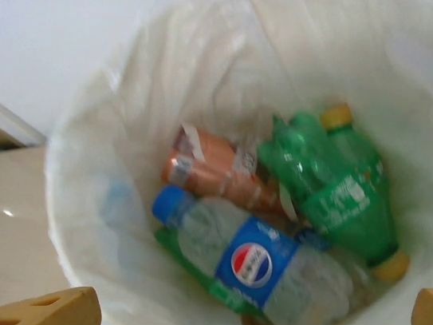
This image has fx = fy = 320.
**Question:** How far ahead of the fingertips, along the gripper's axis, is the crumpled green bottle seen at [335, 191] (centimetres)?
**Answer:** 15.8 centimetres.

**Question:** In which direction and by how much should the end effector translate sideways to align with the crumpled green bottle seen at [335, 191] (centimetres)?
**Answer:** Right by 6.4 centimetres.

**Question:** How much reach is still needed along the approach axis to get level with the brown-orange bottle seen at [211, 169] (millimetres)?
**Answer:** 182 millimetres.

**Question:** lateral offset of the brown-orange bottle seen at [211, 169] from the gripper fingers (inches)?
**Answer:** Left by 1.5 inches.

